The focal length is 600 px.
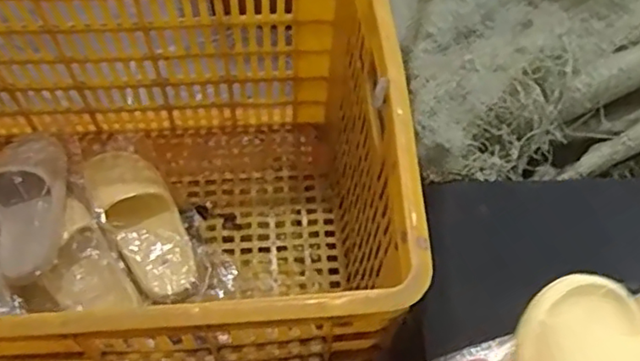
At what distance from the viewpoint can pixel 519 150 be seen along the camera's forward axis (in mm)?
539

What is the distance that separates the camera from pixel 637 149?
54.2cm

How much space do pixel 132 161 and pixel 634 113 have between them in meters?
0.665

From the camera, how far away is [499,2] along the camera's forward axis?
0.650 m

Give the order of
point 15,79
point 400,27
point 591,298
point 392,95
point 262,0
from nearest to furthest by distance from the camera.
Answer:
1. point 591,298
2. point 392,95
3. point 400,27
4. point 262,0
5. point 15,79

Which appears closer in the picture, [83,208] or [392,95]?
[392,95]

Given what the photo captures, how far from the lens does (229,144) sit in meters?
0.983

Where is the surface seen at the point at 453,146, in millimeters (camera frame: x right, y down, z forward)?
(116, -30, 524)

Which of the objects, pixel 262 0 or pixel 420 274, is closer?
pixel 420 274

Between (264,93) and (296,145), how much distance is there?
0.117 metres

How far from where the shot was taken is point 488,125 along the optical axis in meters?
0.530

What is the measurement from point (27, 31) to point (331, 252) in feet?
1.641

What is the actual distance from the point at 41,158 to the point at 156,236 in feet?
0.654

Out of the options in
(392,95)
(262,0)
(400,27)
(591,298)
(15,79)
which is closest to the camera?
(591,298)

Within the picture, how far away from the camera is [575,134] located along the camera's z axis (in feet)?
1.889

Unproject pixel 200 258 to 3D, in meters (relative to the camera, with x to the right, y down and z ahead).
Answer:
(-0.163, 0.105, 0.818)

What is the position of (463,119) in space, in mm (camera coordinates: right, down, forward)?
(127, -54, 532)

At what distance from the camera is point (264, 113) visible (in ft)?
3.220

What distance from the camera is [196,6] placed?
763 mm

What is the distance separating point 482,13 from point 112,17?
0.450 metres

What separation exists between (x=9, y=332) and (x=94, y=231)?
0.402 metres

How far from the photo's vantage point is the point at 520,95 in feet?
1.704

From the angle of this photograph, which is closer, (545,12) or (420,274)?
(420,274)
